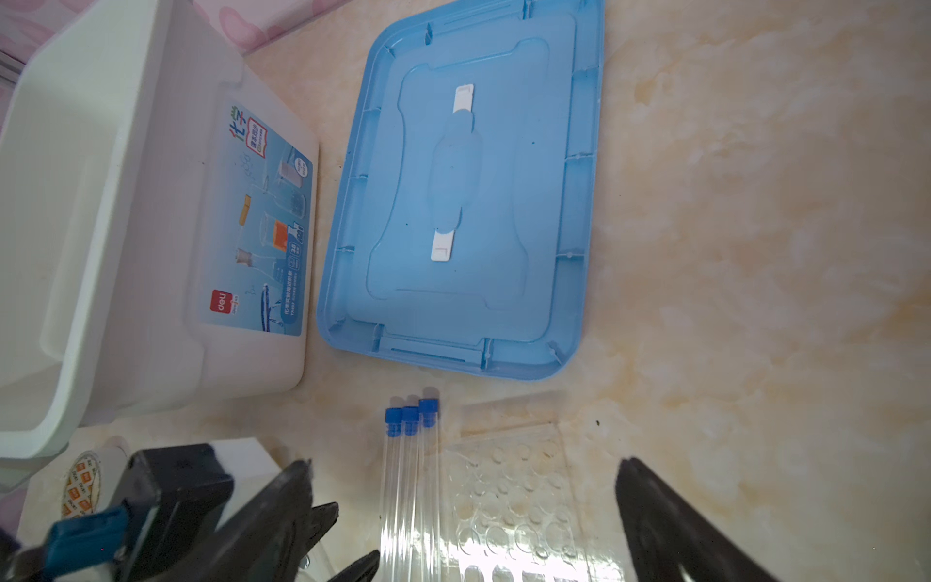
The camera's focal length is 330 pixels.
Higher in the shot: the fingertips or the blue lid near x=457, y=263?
the blue lid near x=457, y=263
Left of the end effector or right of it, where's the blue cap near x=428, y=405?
left
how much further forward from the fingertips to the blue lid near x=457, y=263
0.201 m
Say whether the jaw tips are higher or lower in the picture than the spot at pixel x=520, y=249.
lower
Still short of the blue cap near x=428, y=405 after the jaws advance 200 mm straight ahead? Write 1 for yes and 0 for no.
0
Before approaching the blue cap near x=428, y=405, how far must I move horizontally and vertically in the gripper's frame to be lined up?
0.025 m to the left; 0.105 m down
